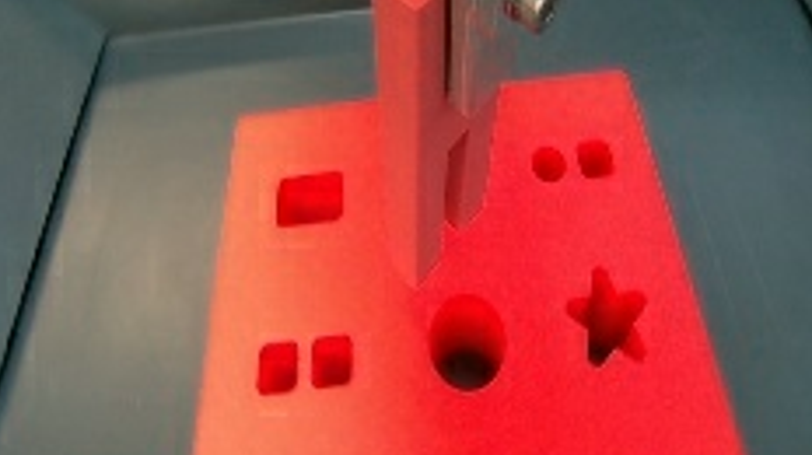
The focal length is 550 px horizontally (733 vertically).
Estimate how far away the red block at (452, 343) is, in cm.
25.1
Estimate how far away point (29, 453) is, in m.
0.284
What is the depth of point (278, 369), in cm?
26.0
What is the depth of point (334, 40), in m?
0.413
